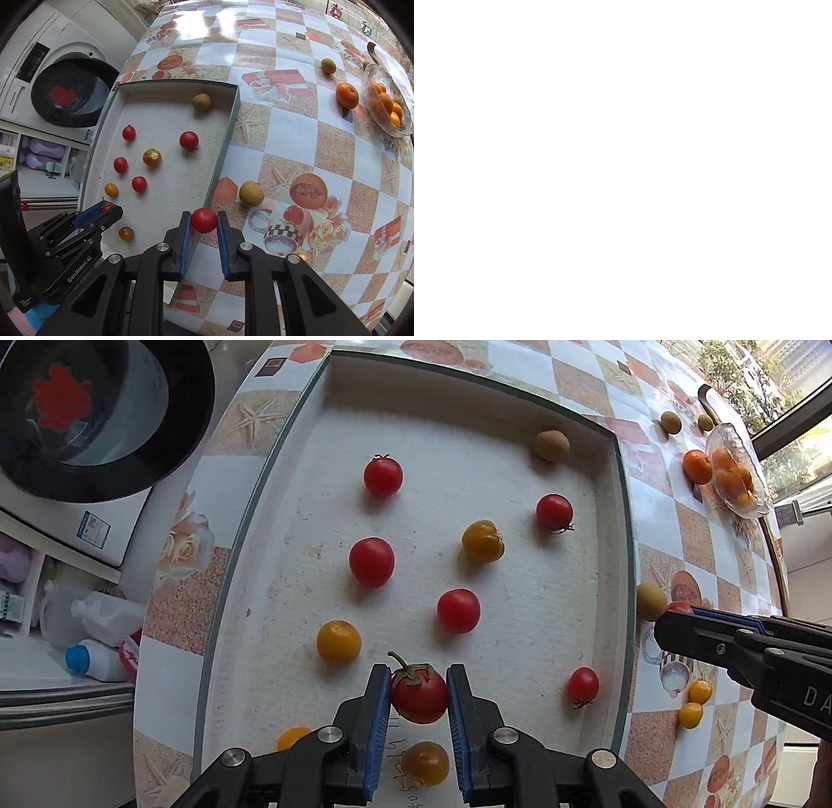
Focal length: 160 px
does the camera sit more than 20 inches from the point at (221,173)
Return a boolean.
false
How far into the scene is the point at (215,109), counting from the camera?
7.7 inches
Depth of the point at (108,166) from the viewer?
9.4 inches
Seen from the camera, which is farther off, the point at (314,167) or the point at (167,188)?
the point at (167,188)
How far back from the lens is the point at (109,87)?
18.8 inches
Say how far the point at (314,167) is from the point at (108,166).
12.1 inches
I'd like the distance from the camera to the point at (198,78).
8.3 inches
